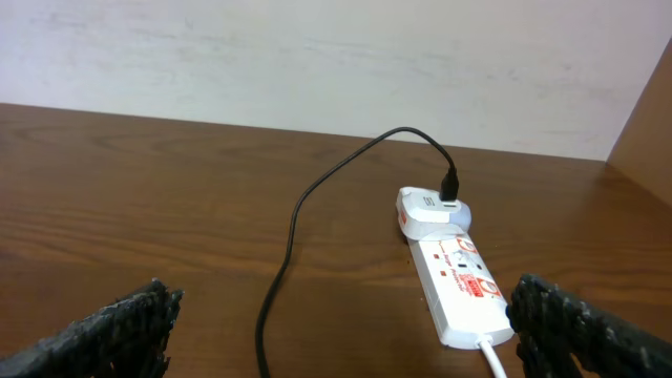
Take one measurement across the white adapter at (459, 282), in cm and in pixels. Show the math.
True size ≈ 15.5 cm
Endpoints: (427, 189), (483, 349)
Apparent size = √((483 - 427)² + (349 - 189)²) = 170 px
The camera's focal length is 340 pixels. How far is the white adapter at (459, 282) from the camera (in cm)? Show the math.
Depth = focal length · true size / apparent size = 340 · 15.5 / 170 = 31.0 cm
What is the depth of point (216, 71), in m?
0.56
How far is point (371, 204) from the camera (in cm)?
44.2
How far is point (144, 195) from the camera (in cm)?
40.7
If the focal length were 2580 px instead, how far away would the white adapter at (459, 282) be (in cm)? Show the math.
Depth = focal length · true size / apparent size = 2580 · 15.5 / 170 = 235.2 cm
